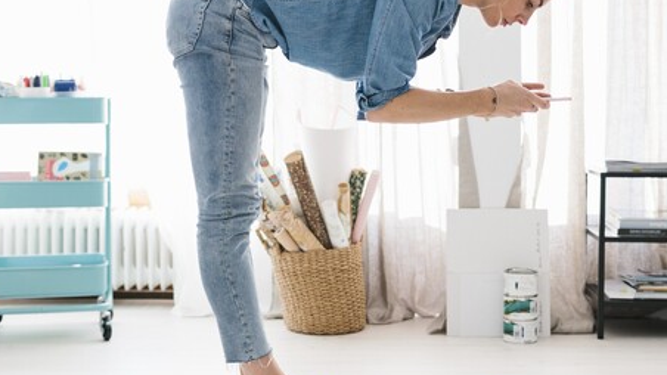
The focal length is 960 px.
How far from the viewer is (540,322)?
117 inches

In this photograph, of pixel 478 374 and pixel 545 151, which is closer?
pixel 478 374

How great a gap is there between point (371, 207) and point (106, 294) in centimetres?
90

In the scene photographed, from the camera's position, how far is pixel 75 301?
11.4ft

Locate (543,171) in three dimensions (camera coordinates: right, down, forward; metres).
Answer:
(0.69, -0.05, 3.14)

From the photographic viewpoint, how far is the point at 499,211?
300 cm

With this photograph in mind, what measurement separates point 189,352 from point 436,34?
1373mm

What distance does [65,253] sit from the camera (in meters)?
3.37

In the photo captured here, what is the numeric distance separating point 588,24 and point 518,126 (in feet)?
1.45

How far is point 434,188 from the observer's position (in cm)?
321

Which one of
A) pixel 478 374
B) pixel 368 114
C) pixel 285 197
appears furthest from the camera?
pixel 285 197

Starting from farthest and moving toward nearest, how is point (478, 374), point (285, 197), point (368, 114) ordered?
point (285, 197), point (478, 374), point (368, 114)

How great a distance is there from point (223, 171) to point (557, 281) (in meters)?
1.62

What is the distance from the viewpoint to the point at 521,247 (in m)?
2.99

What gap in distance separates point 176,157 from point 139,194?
0.27 metres

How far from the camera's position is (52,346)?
2.85 metres

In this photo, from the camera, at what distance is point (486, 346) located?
2.84m

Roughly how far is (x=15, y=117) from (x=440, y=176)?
1.37 meters

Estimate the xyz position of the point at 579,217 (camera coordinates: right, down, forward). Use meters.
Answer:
(0.80, 0.10, 3.12)

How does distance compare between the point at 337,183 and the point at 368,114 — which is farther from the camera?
the point at 337,183

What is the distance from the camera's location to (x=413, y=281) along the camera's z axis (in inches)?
127

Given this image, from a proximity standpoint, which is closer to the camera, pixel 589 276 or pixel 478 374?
pixel 478 374

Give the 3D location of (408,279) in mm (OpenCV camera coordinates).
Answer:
(250, 308, 3216)
